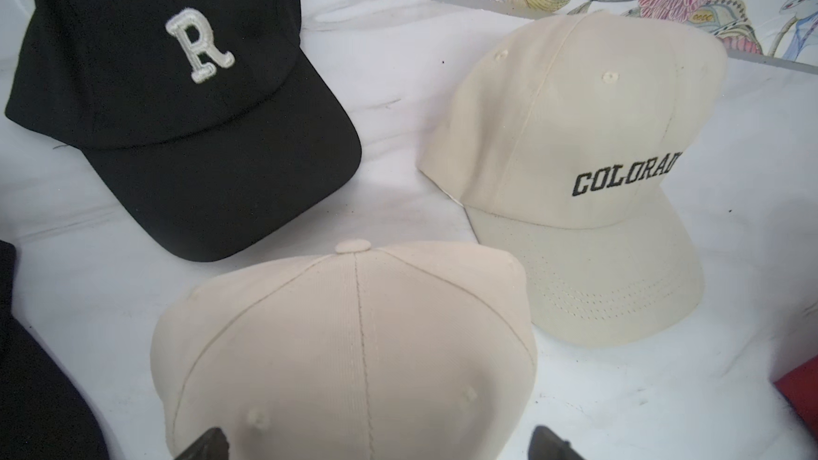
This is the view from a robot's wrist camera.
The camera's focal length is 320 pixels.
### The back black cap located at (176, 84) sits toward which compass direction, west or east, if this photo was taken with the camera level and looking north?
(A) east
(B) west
B

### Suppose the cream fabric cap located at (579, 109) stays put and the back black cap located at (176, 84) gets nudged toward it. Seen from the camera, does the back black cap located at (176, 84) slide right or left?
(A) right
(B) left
A

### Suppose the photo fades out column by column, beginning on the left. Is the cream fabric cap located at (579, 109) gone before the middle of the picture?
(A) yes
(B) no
B

